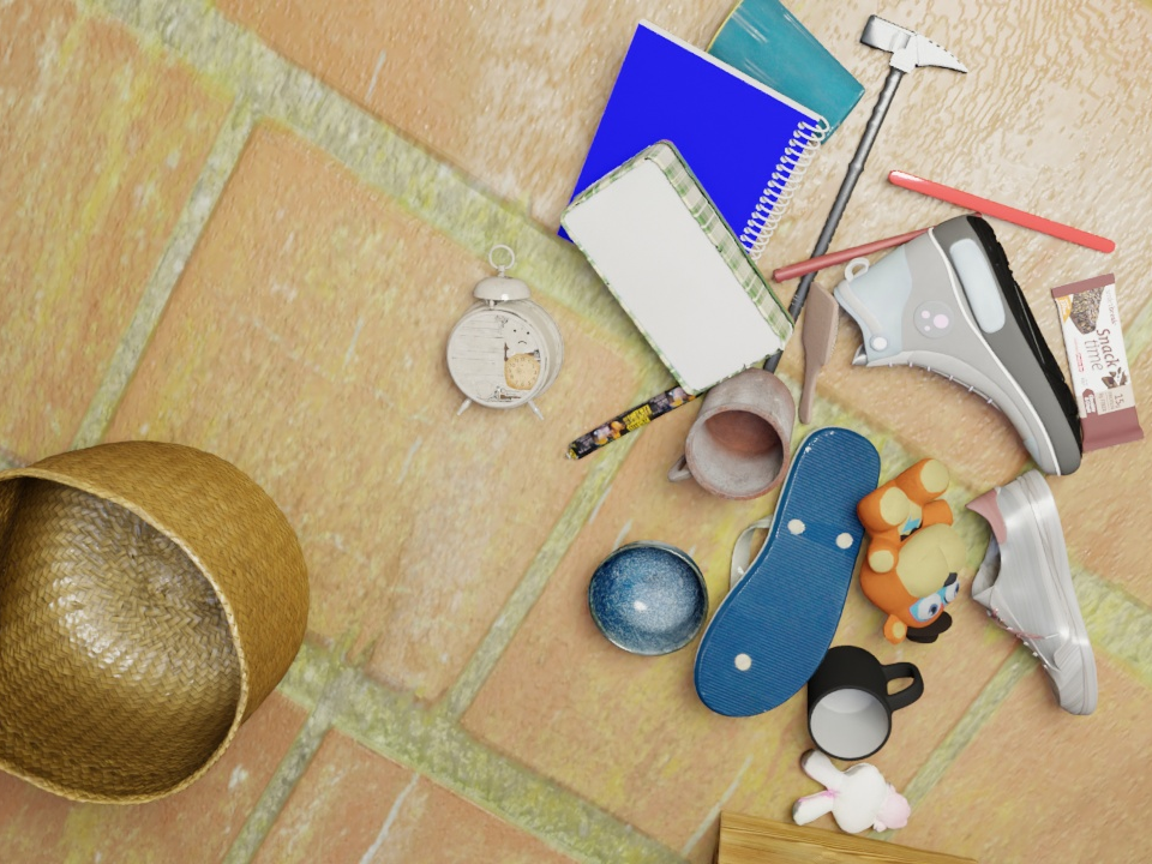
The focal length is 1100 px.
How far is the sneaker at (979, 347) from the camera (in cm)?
97.6
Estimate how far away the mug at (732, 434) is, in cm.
98.6
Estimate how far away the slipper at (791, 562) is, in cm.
104.6
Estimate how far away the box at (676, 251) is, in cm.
95.0
